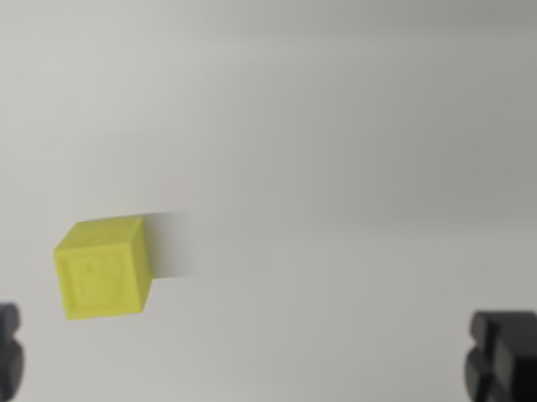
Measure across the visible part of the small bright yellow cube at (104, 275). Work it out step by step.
True size ≈ 7.3 cm
Endpoints: (96, 220), (111, 315)
Size in the image = √((111 − 96)² + (315 − 220)²) = 96 px
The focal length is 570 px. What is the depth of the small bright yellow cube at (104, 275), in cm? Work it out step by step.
Distance = focal length × true size ÷ size in the image = 570 × 7.3 ÷ 96 = 43.3 cm
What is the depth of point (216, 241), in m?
0.450
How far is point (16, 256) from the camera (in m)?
0.452
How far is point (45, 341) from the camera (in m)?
0.472
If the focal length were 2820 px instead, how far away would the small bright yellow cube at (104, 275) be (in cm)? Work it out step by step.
Distance = focal length × true size ÷ size in the image = 2820 × 7.3 ÷ 96 = 214.4 cm
